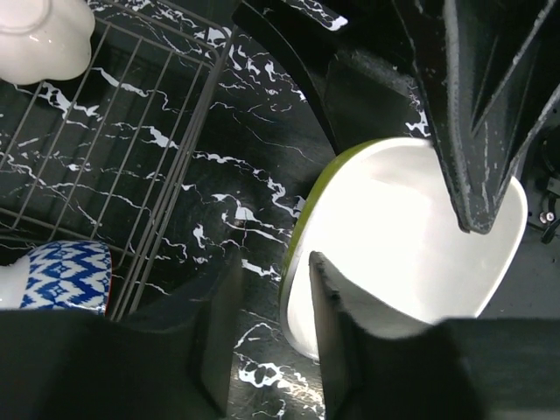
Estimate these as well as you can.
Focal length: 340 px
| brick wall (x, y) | not visible |
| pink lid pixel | no pink lid in view |
